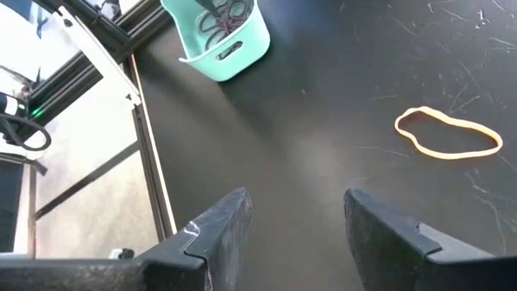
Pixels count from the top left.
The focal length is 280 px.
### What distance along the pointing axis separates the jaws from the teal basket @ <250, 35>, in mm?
229mm

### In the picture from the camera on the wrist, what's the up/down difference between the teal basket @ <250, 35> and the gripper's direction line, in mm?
69mm up

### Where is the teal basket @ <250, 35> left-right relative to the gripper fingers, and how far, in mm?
38mm to the left

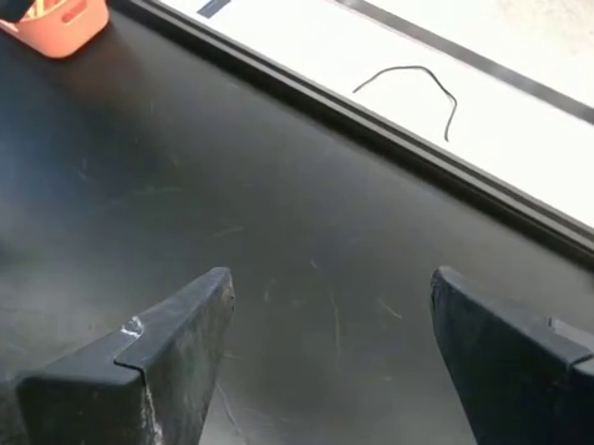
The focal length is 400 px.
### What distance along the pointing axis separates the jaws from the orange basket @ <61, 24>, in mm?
350mm

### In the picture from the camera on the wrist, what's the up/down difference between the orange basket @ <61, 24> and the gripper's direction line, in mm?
101mm up

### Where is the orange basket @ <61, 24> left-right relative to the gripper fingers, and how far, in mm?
254mm to the left

